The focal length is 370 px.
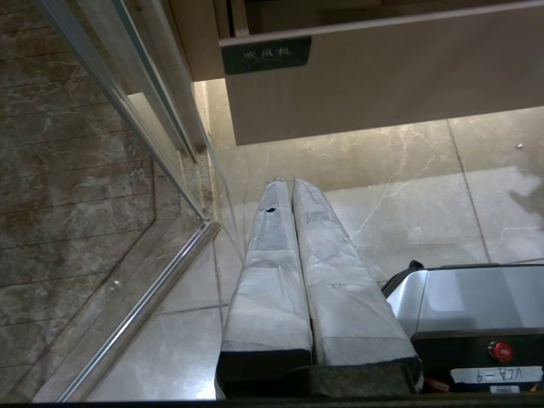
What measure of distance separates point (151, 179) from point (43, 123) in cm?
29.8

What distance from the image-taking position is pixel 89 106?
2.827ft

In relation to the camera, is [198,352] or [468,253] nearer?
[198,352]

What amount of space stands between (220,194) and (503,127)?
694 millimetres

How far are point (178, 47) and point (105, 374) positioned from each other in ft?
2.063

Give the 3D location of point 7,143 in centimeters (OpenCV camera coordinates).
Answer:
(-61.7, -14.0, 82.7)

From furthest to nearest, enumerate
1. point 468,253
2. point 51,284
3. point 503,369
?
1. point 468,253
2. point 51,284
3. point 503,369

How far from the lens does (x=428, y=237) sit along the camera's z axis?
2.706 ft

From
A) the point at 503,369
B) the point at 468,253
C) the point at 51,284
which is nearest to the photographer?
the point at 503,369

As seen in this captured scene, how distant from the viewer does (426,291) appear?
1.793 ft

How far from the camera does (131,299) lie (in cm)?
73.2

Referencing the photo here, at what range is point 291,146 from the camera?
87.3 cm

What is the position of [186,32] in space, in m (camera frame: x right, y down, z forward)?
(-0.132, -0.260, 0.557)

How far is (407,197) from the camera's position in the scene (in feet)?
2.782

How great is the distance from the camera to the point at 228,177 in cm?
84.7

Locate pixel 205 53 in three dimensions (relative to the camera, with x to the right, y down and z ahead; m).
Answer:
(-0.112, -0.248, 0.607)

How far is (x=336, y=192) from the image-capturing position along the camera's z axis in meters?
0.844

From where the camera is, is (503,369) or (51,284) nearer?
(503,369)

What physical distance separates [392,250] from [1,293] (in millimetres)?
827

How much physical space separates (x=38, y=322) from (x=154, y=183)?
365 millimetres

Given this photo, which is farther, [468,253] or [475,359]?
[468,253]

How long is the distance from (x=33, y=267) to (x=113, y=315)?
0.202m

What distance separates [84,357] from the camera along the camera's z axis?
69.7cm
